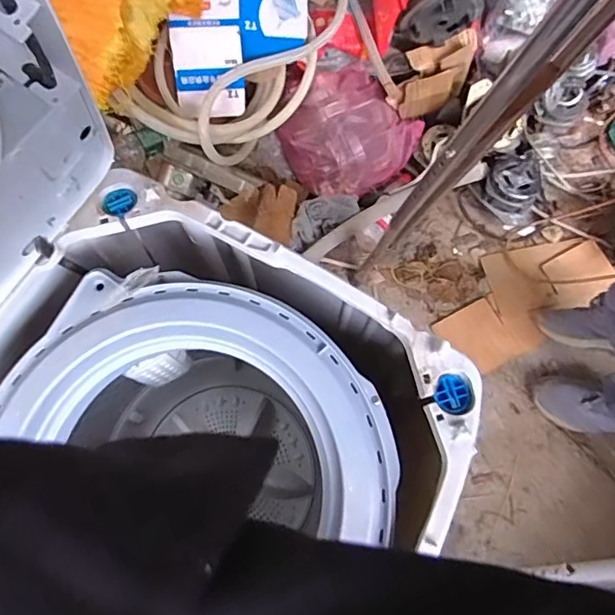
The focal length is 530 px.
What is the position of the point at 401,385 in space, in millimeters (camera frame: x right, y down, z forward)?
(209, 173, 1206)

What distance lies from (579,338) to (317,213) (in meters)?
0.59

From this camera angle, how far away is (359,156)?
1.14 metres

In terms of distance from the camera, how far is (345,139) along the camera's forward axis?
1117 mm

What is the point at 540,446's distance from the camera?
3.706 feet

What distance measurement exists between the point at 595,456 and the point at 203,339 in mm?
938

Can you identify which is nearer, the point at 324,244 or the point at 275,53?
the point at 275,53

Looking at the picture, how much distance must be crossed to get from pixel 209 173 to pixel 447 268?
57.5 centimetres

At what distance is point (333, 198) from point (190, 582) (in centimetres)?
110.8

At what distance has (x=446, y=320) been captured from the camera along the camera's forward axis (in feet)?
3.88

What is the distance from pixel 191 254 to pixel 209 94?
0.50 metres

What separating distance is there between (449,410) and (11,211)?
1.346ft

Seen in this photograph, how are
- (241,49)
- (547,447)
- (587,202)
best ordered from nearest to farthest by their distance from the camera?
(241,49), (547,447), (587,202)

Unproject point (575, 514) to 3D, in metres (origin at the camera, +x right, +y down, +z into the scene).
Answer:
(0.519, 0.401, 1.077)

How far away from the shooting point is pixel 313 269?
1.663 ft

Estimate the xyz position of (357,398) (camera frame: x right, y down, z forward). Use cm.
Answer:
(4.7, 8.5, 50.9)

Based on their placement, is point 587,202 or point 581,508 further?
point 587,202

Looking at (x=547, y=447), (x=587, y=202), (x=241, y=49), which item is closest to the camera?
(x=241, y=49)

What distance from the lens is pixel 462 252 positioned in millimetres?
1231

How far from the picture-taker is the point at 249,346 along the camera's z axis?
0.53 metres

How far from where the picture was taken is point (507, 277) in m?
1.21

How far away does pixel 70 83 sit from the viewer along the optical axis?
386 mm

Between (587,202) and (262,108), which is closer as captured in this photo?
(262,108)
